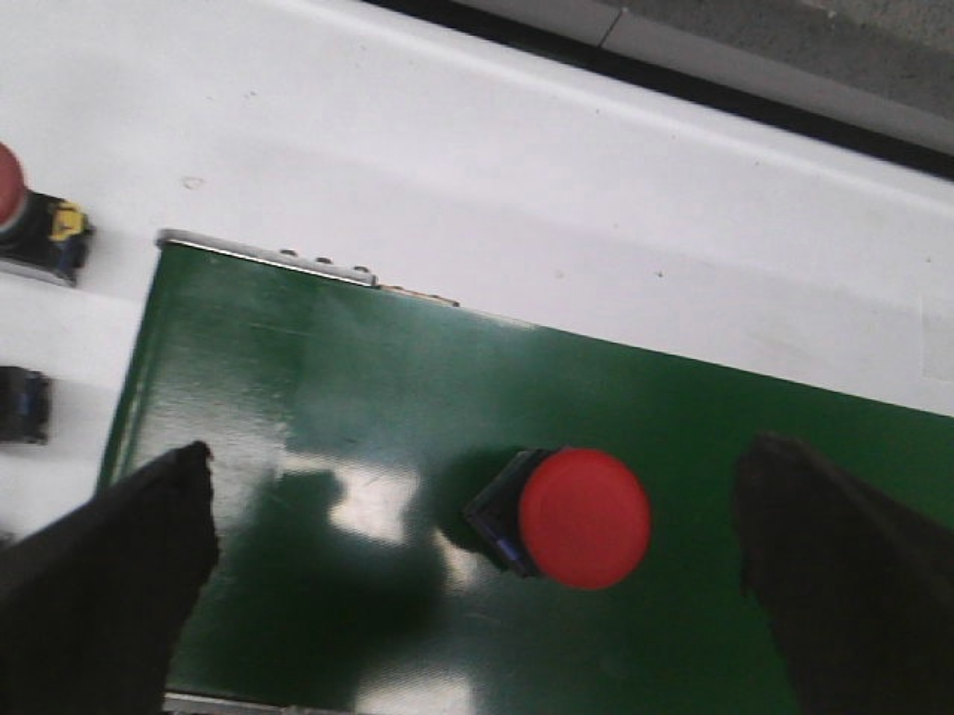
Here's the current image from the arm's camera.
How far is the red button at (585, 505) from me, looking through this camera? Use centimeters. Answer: 18.7 centimeters
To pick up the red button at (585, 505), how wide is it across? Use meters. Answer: 0.034 meters
